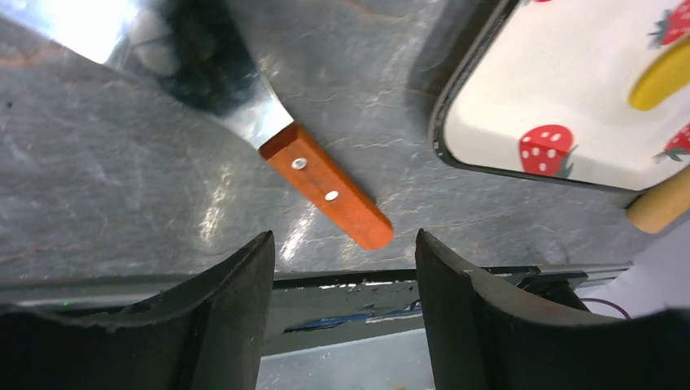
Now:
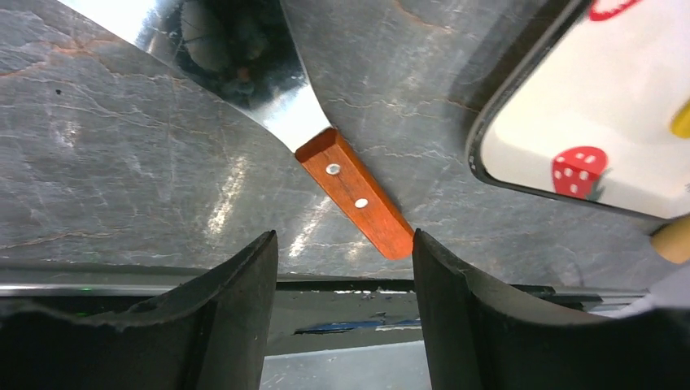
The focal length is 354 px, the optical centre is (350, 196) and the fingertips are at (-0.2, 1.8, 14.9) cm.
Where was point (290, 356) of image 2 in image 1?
[283, 355]
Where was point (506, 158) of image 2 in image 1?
[472, 142]
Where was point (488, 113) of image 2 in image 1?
[446, 97]
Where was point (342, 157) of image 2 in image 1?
[307, 151]
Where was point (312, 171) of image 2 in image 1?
[278, 167]
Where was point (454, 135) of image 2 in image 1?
[418, 122]
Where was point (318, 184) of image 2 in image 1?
[286, 179]
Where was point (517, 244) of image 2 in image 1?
[496, 227]
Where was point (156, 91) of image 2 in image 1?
[111, 98]
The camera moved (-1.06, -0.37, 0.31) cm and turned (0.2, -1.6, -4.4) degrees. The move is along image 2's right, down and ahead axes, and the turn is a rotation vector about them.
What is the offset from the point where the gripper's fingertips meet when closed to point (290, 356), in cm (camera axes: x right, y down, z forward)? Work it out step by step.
In image 1: (283, 355)
Lens distortion: small
With the camera's turn undone = (283, 355) rotated by (-0.2, 1.6, 4.4) degrees = (281, 350)
Parallax in x = 281 - 290 = -9 px, too small to triangulate
Depth ≈ 35.9 cm
Right of the camera ≈ -6.2 cm
Down from the camera ≈ 16.4 cm
Offset = (right, down, depth) - fingertips = (-6.2, 16.4, 35.9) - (-0.2, 1.8, 14.9) = (-6.0, 14.6, 21.0) cm
Is that point where the fingertips would close? no
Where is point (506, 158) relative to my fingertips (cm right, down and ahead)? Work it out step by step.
In image 1: (472, 142)
Lens distortion: small
With the camera's turn undone = (472, 142) rotated by (-0.2, 1.6, 4.4) degrees = (487, 153)
Parallax in x = 487 - 506 = -19 px
Pixels from centre = 487 - 350 = 137 px
Depth = (focal length × move right - pixels from centre × move ahead) / parallax = (354 × (-1.06) - 137 × 0.31) / (-19) = (-375.24 - 42.47) / (-19) = -417.71 / (-19) = 22.0 cm
Right of the camera = (x - centre x) × depth / focal length = (506 - 350) × 22.0 / 354 = 9.7 cm
Down from the camera = (y - centre y) × depth / focal length = (158 - 196) × 22.0 / 354 = -2.4 cm
Offset = (right, down, depth) - fingertips = (9.7, -2.4, 22.0) - (-0.2, 1.8, 14.9) = (9.9, -4.2, 7.1) cm
Is that point where the fingertips would close? no
